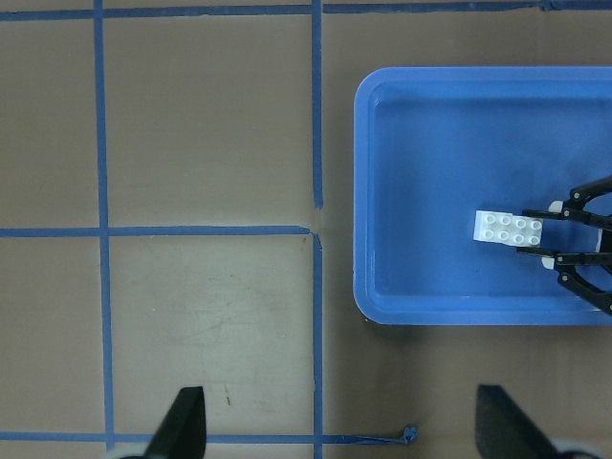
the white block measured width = 3 cm
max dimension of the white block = 7 cm
